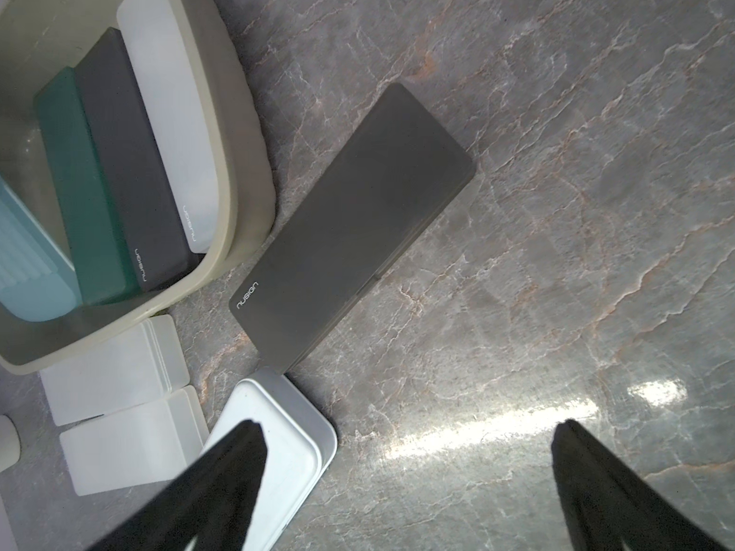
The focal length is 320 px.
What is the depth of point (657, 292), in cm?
17.0
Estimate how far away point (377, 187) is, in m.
0.192
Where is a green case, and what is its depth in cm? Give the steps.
Location: (102, 259)
Edge pixels: (49, 82), (113, 302)
Span in pixels = √((113 - 49)² + (302 - 82)²) = 229 px
Real span ≈ 19.1 cm
Depth = focal length · real span / span in pixels = 320 · 19.1 / 229 = 26.7 cm
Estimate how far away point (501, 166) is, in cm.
19.1
